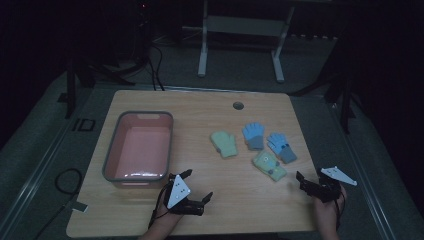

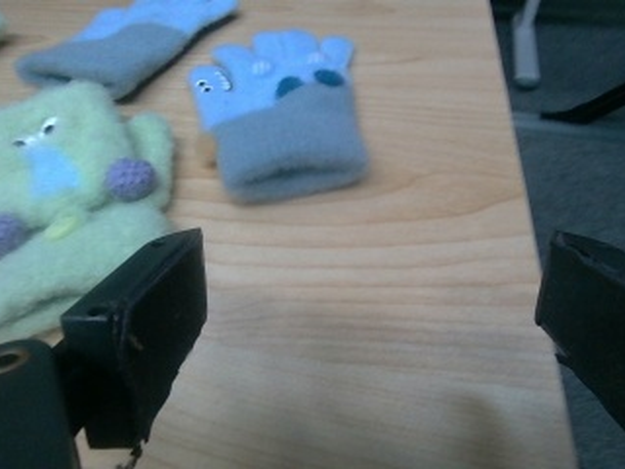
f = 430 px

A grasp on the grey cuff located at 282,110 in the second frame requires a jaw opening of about 58 millimeters.
